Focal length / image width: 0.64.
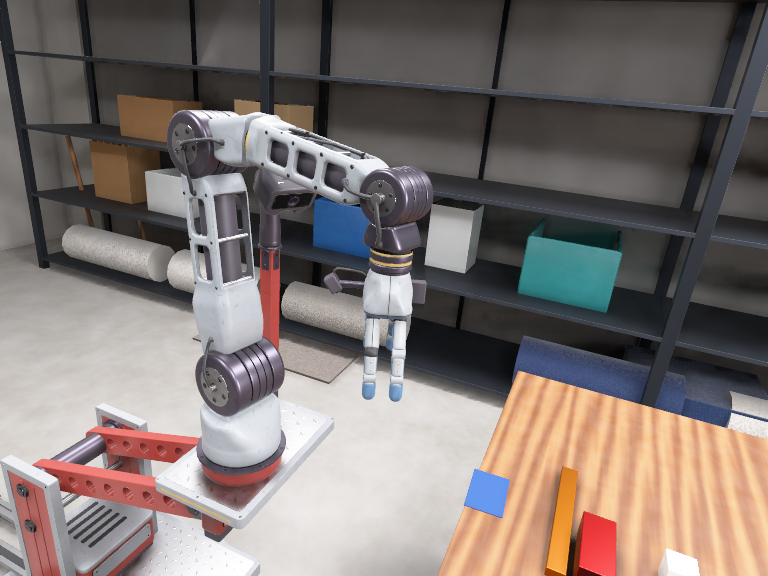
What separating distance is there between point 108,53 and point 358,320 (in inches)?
120.03

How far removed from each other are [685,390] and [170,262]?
10.629ft

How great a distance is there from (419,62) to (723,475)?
2644 mm

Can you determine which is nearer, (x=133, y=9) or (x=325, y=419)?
(x=325, y=419)

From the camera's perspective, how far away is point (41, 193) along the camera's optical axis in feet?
12.68

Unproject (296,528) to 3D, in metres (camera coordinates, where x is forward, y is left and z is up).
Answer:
(1.902, 0.332, -0.912)

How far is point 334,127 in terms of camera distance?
338.5 centimetres

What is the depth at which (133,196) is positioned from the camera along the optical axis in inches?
148.19

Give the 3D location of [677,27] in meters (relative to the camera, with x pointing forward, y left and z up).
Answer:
(2.478, -1.450, 1.287)

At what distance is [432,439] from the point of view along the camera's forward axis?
2.47m

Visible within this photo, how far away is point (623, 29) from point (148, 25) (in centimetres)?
327.7

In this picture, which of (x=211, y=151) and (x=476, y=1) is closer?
(x=211, y=151)

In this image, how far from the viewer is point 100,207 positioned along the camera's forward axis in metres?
3.63

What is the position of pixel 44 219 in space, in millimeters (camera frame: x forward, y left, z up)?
(4676, 3166, 639)

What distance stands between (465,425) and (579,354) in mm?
706

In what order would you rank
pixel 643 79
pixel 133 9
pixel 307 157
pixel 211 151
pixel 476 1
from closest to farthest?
pixel 307 157, pixel 211 151, pixel 643 79, pixel 476 1, pixel 133 9

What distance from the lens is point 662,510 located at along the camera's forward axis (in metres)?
1.08

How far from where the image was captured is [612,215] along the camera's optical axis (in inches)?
92.52

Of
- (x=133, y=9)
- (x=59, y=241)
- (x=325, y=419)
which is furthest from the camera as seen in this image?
(x=59, y=241)

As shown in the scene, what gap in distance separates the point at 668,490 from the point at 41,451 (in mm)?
2371

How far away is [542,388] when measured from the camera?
1503 mm

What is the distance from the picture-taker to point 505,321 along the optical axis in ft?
10.83

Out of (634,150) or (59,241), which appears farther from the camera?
(59,241)
